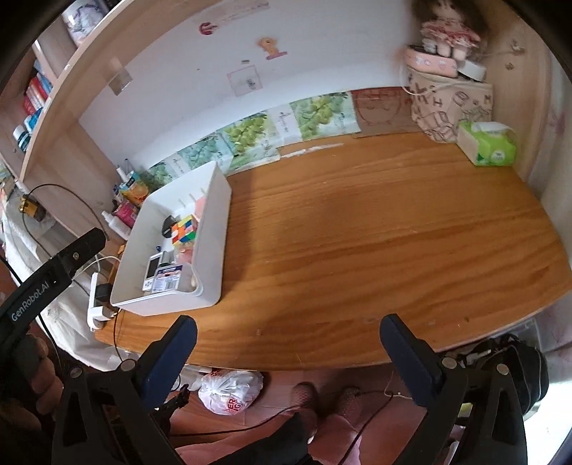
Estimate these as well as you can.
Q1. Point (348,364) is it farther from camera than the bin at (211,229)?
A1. Nope

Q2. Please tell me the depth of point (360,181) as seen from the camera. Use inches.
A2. 15.4 in.

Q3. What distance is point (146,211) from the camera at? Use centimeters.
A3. It's 48.8 cm away.

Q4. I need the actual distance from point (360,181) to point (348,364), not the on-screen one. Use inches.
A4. ~12.6 in

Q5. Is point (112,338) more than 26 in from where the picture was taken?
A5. Nope

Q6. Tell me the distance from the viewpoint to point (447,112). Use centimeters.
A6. It's 31.1 cm away.

